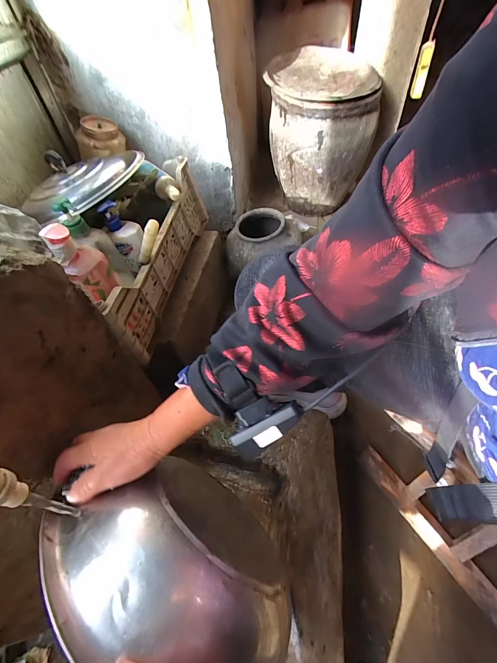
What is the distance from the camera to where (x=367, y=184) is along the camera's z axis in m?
0.192

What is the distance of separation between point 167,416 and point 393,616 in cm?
55.7

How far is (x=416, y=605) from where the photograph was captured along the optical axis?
0.528 m

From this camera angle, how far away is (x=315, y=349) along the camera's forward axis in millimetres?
267

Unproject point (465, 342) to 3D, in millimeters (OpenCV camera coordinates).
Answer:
(155, 8, 221)

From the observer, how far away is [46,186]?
26.70 inches

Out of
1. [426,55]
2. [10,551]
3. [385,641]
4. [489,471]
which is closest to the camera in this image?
[489,471]

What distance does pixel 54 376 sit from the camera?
34.5 cm

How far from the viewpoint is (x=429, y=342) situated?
0.312 m

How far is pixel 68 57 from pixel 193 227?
0.490 meters

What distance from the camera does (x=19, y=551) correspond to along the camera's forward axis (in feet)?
1.050

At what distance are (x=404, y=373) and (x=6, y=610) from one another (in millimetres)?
485

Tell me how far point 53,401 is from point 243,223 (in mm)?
738

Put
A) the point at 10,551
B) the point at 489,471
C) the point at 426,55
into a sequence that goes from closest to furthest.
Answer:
the point at 489,471 → the point at 10,551 → the point at 426,55

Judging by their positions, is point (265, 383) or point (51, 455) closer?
point (265, 383)

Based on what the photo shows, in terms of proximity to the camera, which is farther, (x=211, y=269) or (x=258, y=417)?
(x=211, y=269)

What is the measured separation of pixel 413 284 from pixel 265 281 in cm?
11.8

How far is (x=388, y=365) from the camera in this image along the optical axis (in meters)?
0.335

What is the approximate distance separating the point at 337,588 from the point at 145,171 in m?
0.958

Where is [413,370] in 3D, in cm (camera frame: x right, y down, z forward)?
(17.6, 4.2, 33.0)

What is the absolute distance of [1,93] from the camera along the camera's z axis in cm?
69.1

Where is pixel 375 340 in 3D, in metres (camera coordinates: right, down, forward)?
(0.108, 0.007, 0.263)

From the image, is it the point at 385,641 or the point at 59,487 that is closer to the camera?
the point at 59,487
